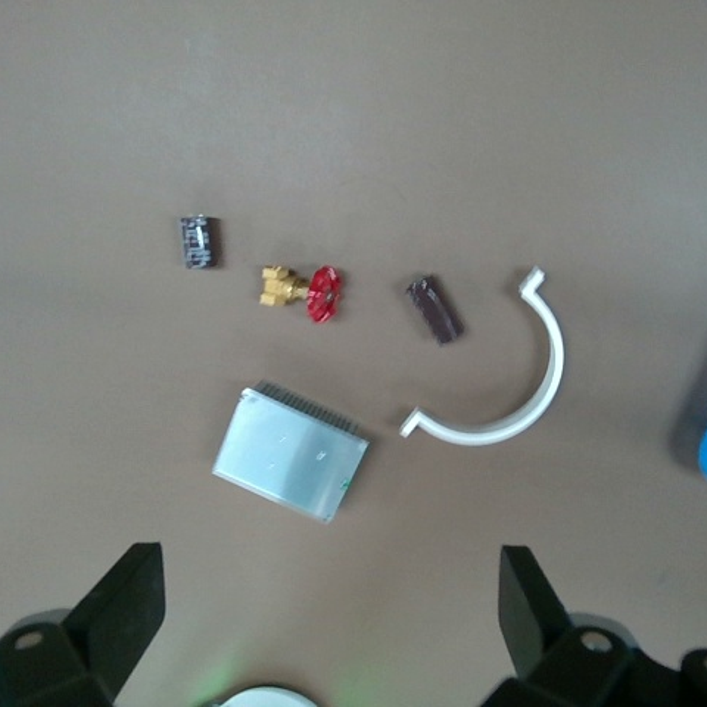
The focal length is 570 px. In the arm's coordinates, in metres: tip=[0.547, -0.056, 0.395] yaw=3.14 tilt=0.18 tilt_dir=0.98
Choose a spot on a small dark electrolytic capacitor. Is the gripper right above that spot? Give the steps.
Small dark electrolytic capacitor: pixel (198, 243)
Spot straight below the gripper: (397, 327)
Offset right in the picture ≈ -0.182 m
Offset up in the picture ≈ 0.083 m
Picture right, in the arm's axes = (cos(yaw), sin(yaw)) = (cos(3.14), sin(3.14)) = (-1.000, 0.002)
Picture up, in the arm's axes = (-sin(yaw), cos(yaw)) = (-0.002, -1.000)
Move = offset right * picture right + offset up * picture up = -0.182 * (-1.000, 0.002) + 0.083 * (-0.002, -1.000) = (0.182, -0.083) m
Target = tip + move = (0.547, -0.056) + (0.182, -0.083) = (0.729, -0.139) m
Distance to move = sqrt(0.182^2 + (-0.083)^2) = 0.200 m
Lined up (within 0.02 m)? 0.200 >= 0.02, so no
